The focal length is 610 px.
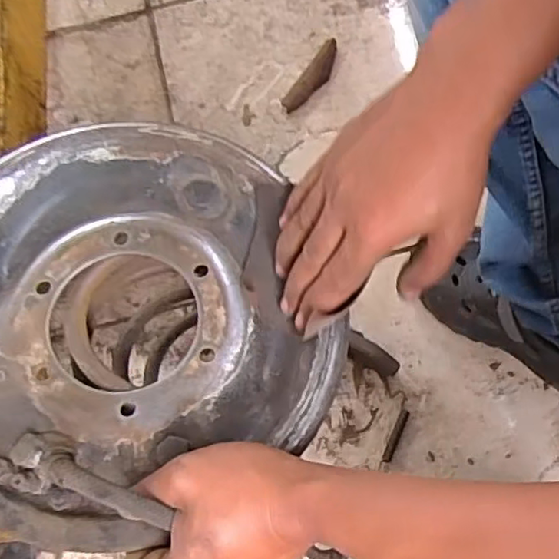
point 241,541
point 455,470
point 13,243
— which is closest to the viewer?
point 241,541

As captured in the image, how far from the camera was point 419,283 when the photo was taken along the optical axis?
1.203ft

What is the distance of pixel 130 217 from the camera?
43.9cm

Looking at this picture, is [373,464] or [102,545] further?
[373,464]

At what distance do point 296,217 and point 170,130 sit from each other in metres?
0.116

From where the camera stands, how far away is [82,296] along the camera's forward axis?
42.7cm

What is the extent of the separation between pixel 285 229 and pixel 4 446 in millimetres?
208

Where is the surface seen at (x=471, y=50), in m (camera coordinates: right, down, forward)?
(0.092, -0.105, 0.298)

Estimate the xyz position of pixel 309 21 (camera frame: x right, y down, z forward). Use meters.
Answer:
(0.047, -0.312, 0.844)

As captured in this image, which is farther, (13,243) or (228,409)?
(13,243)

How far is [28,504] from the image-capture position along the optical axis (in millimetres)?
362

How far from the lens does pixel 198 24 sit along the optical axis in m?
0.874

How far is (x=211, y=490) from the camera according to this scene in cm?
31.2

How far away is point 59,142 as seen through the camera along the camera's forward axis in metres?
0.455

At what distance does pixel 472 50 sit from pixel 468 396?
1.397 feet

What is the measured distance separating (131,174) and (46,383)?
5.87 inches

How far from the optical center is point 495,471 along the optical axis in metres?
0.600

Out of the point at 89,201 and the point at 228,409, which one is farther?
the point at 89,201

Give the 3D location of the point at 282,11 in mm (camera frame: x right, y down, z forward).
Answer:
(15, -326, 856)

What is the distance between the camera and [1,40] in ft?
2.257

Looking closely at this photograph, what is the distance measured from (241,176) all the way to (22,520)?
0.245m

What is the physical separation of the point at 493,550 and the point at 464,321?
42.5cm

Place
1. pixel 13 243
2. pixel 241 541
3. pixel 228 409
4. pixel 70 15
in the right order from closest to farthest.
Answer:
pixel 241 541 < pixel 228 409 < pixel 13 243 < pixel 70 15
